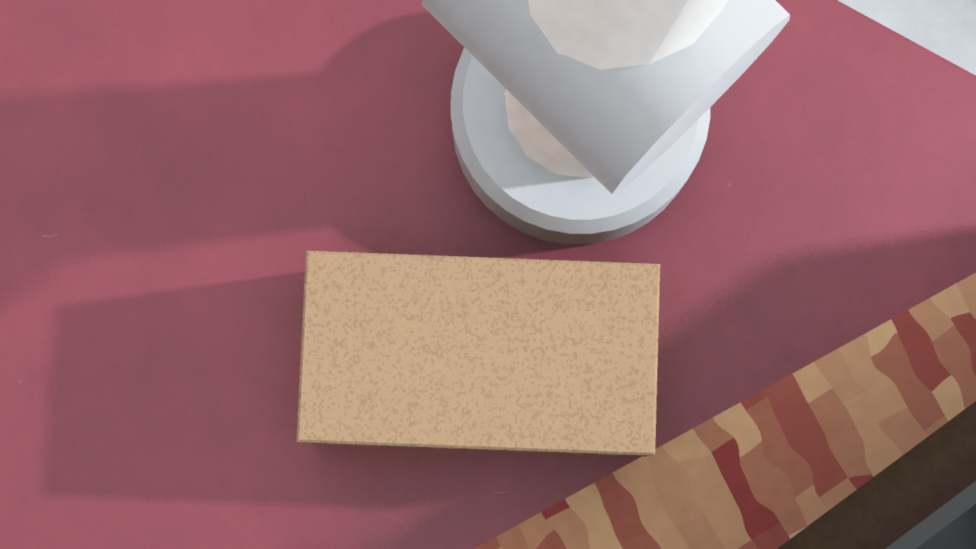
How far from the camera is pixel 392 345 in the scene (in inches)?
20.57

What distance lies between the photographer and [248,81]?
0.584 meters

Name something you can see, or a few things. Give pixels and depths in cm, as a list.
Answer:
- box (479, 354): 52.2 cm

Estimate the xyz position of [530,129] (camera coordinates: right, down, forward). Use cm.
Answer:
(1.2, -4.3, 50.2)

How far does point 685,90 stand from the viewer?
0.404 m

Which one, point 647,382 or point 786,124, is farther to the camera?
point 786,124

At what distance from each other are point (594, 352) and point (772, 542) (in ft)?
0.329

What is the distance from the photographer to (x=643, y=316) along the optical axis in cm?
52.4

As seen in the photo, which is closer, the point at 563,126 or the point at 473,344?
the point at 563,126

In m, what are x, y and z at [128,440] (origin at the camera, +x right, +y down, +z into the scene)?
(-0.120, 0.056, 0.570)

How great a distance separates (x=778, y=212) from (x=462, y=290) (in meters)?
0.123

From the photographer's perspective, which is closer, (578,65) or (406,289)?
(578,65)

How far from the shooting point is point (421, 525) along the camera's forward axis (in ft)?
1.860

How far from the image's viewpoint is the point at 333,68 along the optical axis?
0.584 m

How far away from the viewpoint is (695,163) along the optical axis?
0.549 metres

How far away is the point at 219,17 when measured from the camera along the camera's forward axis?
0.586 m

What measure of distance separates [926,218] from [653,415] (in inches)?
5.13
